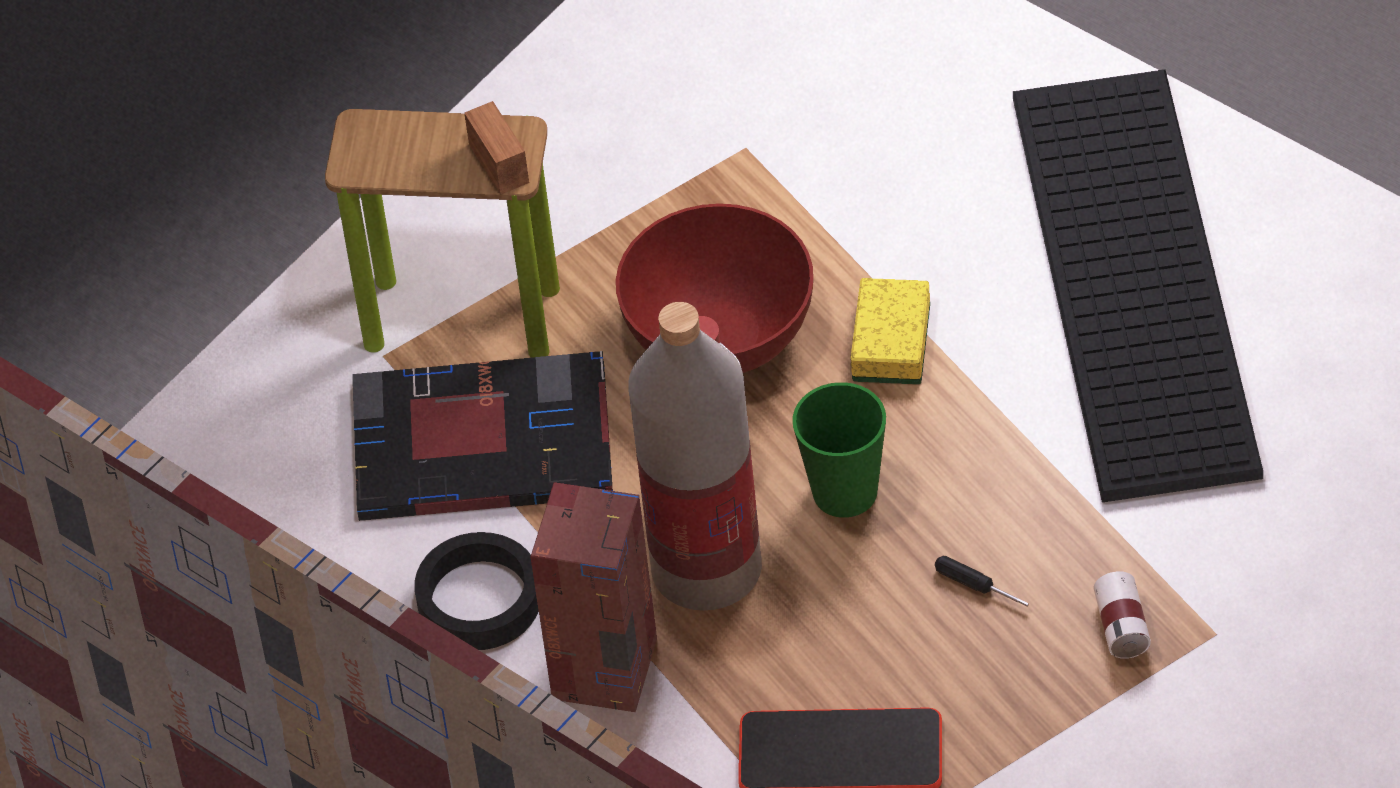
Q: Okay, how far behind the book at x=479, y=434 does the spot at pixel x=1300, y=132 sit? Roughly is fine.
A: 3 ft, approximately.
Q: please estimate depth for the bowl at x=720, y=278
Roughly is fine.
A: Around 16 ft.
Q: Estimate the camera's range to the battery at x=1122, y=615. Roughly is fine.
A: Roughly 15 ft.
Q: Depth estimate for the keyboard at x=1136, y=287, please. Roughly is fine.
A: 16 ft or so.
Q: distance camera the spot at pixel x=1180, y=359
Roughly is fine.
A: Maybe 16 ft.
